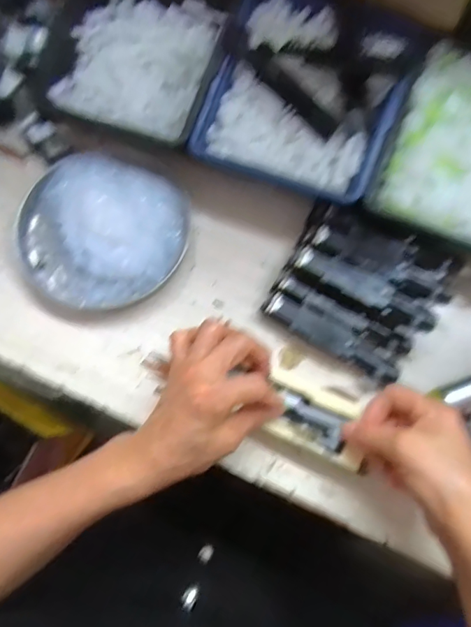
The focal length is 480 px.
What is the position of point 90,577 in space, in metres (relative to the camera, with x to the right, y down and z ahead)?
(-0.095, 0.173, 0.311)

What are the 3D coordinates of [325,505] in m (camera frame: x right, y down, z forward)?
(0.069, 0.148, 0.365)

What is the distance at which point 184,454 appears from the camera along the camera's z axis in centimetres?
30.9

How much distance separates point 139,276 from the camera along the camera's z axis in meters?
0.40

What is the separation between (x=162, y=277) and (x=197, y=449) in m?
0.15

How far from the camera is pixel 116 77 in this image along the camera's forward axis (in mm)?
422

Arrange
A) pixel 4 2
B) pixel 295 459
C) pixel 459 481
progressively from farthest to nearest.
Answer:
1. pixel 4 2
2. pixel 295 459
3. pixel 459 481

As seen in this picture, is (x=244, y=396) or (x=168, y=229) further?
(x=168, y=229)

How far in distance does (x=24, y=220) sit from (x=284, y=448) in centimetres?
29.6

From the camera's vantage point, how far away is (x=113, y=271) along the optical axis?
397mm

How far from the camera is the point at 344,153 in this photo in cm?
38.1

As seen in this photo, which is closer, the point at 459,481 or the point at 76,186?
the point at 459,481

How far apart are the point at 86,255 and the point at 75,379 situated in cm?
10.5

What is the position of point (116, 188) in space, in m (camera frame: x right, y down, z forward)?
(-0.101, -0.106, 0.403)

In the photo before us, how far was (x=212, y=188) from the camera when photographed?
1.412 ft

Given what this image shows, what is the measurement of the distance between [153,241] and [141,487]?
197mm

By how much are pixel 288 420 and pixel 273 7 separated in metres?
0.34

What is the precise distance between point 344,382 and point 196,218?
190mm

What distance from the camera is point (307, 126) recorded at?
388mm

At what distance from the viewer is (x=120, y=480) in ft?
1.03

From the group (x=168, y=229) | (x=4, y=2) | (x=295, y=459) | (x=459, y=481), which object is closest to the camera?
(x=459, y=481)

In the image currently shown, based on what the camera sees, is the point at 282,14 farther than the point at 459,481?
Yes

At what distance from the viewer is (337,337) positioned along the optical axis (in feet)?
1.24
